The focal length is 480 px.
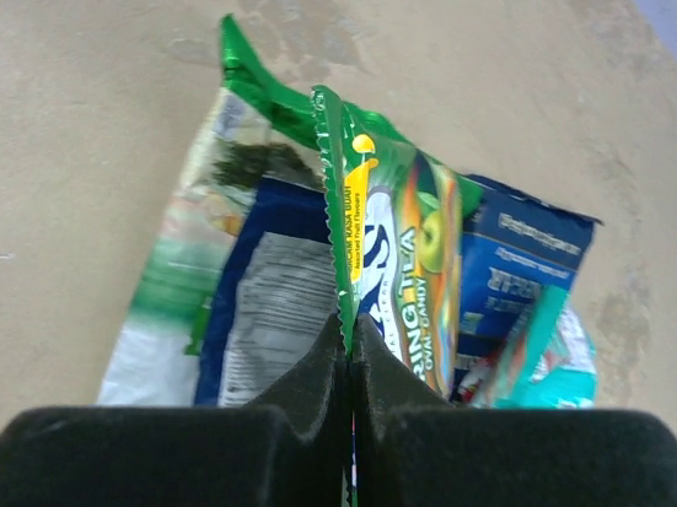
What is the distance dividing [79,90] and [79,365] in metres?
0.13

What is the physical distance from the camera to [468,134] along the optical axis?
350 mm

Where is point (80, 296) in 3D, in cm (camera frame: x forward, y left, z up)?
(22.5, 11.9, -2.0)

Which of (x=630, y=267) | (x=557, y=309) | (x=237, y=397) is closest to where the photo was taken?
(x=237, y=397)

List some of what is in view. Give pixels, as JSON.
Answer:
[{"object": "green-and-yellow packet", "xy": [406, 248]}]

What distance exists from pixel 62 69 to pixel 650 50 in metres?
0.53

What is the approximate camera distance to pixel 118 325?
232 millimetres

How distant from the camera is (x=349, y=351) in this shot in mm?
111

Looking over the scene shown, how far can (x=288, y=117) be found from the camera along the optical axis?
22.8cm

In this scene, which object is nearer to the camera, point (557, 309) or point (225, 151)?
point (225, 151)

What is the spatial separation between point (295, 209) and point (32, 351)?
0.436ft

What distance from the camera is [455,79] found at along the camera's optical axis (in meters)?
0.35

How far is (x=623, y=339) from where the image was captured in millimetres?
433

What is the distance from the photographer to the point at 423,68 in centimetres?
33.4

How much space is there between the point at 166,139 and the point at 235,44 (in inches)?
2.57

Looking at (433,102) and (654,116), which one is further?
(654,116)

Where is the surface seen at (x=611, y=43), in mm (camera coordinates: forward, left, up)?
(449, -256, 197)

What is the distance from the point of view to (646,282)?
1.503 ft
